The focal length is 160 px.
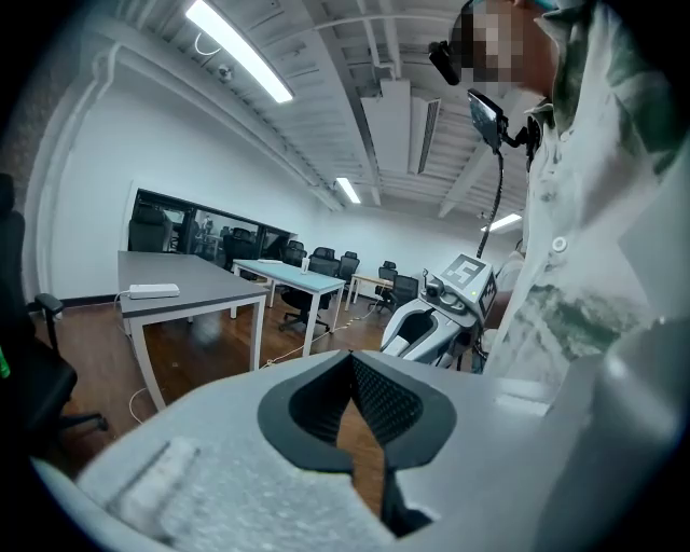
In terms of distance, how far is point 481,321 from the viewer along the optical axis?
0.201 m

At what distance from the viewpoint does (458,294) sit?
8.38 inches

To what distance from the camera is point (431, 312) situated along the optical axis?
233 millimetres

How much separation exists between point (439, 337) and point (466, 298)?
7.0 centimetres

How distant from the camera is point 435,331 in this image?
20.0 cm

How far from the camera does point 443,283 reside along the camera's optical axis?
0.233m

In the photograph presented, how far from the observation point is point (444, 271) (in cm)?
24.3

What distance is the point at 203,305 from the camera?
21.61 inches

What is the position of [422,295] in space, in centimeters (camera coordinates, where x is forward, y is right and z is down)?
(25.7, 12.9, 4.0)

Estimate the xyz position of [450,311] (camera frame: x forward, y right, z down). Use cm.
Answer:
(21.5, 15.6, 5.8)

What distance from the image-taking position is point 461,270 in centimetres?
22.6

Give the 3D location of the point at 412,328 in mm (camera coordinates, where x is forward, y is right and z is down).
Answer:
(244, 108, 90)

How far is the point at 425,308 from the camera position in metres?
0.237
